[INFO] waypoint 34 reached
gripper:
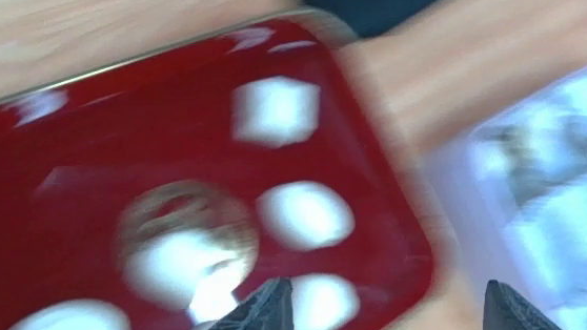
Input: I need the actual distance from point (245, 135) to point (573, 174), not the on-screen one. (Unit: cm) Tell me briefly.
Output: Roughly 20.3 cm in a straight line.
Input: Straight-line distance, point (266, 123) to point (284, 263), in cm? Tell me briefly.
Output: Roughly 7.1 cm.
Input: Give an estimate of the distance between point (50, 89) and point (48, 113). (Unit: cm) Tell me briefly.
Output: About 1.2 cm apart.
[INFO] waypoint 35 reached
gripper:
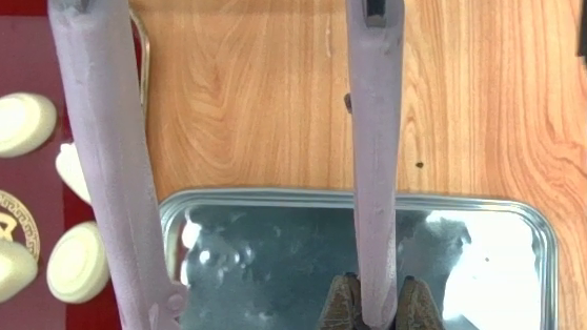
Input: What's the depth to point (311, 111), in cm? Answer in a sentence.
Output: I'd say 32.2 cm.
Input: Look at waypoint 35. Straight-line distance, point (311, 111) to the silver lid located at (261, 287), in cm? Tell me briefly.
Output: Roughly 8.5 cm in a straight line.
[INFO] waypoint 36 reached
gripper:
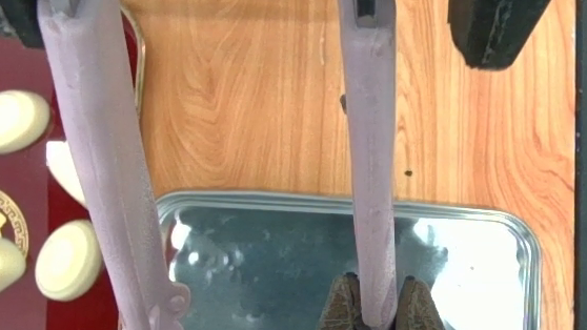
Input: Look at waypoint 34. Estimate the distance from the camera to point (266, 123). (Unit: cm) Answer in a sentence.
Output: The camera is 35.0 cm from point (266, 123).
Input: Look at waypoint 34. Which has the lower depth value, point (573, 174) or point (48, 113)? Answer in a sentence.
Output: The closer one is point (48, 113).
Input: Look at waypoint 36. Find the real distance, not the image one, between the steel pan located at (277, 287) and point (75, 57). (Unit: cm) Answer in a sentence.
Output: It's about 25.4 cm.
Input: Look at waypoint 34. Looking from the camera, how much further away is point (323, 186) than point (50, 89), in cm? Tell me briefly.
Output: Roughly 5.3 cm.
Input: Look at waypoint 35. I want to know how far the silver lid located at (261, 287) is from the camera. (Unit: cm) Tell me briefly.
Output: 31.9 cm, roughly.
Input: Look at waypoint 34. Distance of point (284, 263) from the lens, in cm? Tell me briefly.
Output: Roughly 33.4 cm from the viewpoint.
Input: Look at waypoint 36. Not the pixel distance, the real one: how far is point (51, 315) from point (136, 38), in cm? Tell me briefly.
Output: approx 13.7 cm
